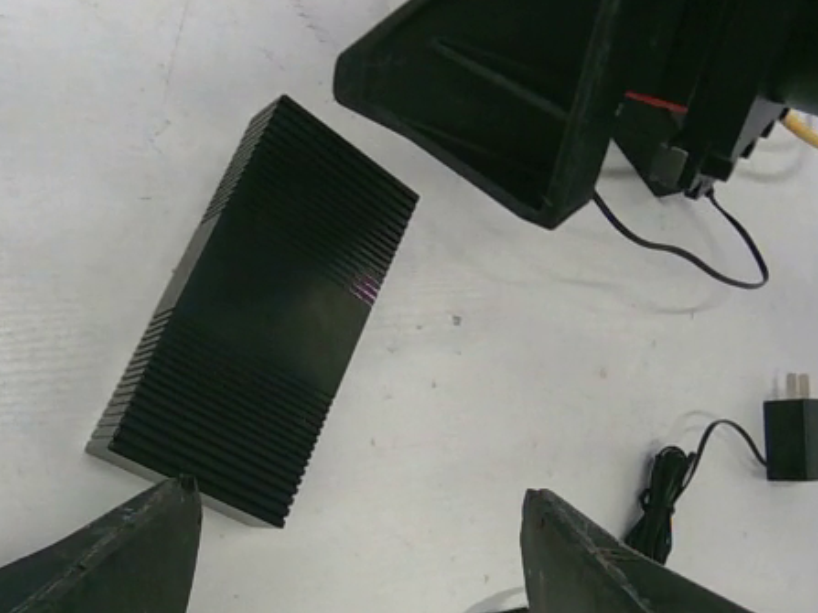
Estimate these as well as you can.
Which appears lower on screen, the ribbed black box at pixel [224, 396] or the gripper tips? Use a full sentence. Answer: The gripper tips are lower in the picture.
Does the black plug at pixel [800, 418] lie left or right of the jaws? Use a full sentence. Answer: In the photo, the black plug at pixel [800, 418] is found to the right of the gripper.
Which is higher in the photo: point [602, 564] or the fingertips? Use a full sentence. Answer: The fingertips are higher in the photo.
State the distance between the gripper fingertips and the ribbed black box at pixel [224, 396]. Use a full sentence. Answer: The ribbed black box sits 4.9 inches from the gripper's fingertips.
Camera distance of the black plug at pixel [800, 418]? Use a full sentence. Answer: By my estimate, the black plug at pixel [800, 418] is 17.9 inches from the camera.
